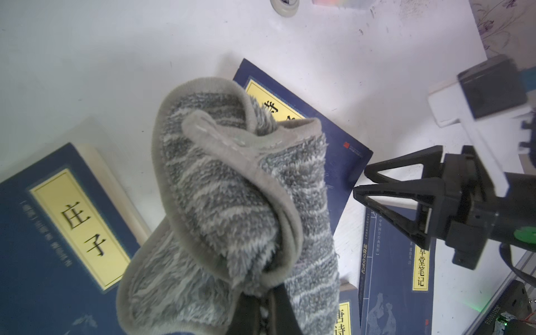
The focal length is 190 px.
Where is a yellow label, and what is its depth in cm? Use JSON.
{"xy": [60, 196], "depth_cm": 14.1}
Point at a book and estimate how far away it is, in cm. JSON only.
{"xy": [349, 155], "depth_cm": 23.7}
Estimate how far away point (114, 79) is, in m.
0.172
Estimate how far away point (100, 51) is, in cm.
16.9
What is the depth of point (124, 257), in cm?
15.0
